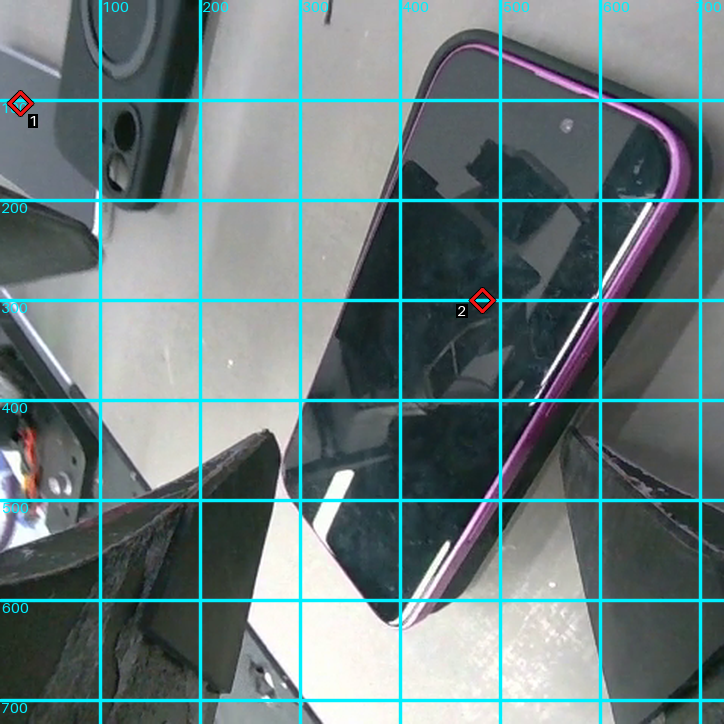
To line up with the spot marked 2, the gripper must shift right.
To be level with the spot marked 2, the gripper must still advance 21 mm.
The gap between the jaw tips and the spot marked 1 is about 322 mm.
